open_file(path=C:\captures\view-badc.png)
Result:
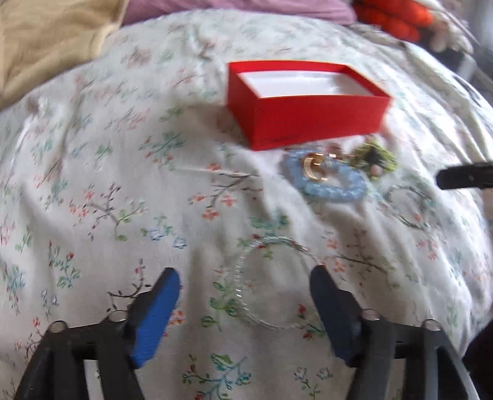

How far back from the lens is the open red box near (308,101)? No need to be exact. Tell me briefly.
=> The camera is 18 centimetres from the open red box near (308,101).
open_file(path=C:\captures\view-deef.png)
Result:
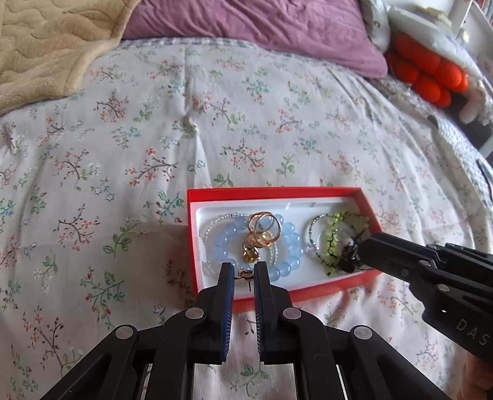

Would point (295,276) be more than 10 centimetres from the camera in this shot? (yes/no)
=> yes
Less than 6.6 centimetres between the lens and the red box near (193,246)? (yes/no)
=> no
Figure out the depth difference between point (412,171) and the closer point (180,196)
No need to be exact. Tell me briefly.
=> About 12 centimetres further away.
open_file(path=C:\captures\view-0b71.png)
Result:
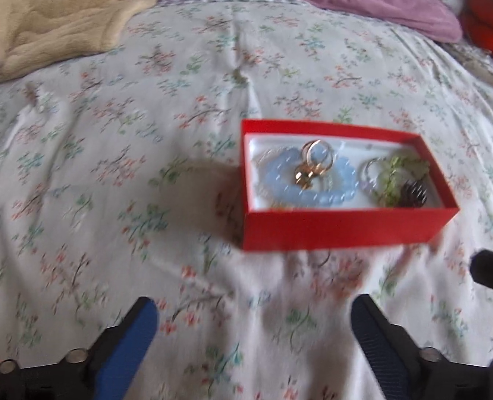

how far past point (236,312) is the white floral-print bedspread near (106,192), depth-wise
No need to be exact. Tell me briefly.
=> Approximately 5 centimetres.
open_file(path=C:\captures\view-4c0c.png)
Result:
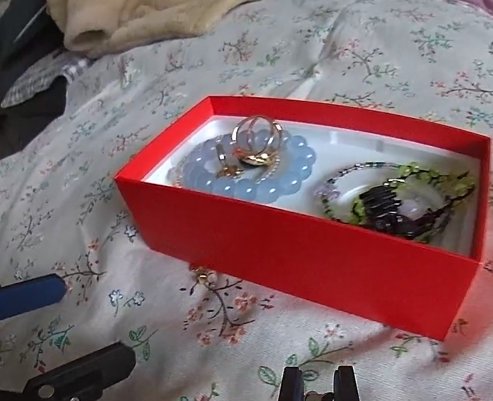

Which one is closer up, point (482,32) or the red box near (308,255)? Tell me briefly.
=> The red box near (308,255) sits closer.
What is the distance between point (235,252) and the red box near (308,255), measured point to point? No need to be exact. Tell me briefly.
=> Close to 4 centimetres.
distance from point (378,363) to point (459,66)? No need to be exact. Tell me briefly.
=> It comes to 31 centimetres.
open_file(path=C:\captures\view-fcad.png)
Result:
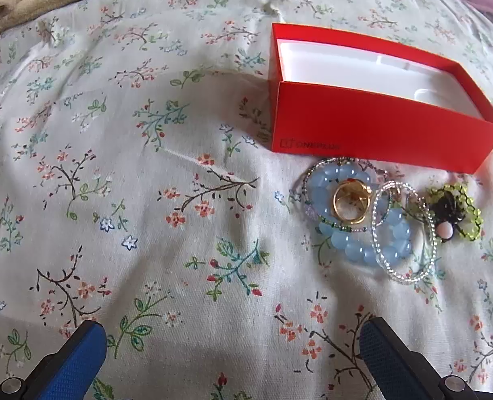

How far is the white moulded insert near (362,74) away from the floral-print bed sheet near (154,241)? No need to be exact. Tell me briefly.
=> 19 centimetres or so.
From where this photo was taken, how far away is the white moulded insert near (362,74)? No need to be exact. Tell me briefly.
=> Looks like 20 centimetres.
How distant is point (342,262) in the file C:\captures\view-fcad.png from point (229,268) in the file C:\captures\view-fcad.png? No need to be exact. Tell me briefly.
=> approx 7 centimetres
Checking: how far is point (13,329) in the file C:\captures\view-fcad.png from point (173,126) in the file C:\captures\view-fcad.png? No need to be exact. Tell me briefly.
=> About 18 centimetres, straight-line.
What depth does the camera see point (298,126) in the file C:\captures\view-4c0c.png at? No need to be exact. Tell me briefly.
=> 21 centimetres, roughly.
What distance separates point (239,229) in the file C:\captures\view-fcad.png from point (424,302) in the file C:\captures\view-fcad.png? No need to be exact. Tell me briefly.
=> Somewhere around 12 centimetres.
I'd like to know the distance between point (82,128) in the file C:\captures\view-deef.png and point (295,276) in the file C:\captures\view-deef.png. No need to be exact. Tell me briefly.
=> I'd say 34 centimetres.
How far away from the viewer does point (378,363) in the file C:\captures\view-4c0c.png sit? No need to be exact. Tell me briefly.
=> Estimated at 13 centimetres.
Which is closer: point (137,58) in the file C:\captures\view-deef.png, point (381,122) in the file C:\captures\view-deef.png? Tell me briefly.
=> point (137,58) in the file C:\captures\view-deef.png
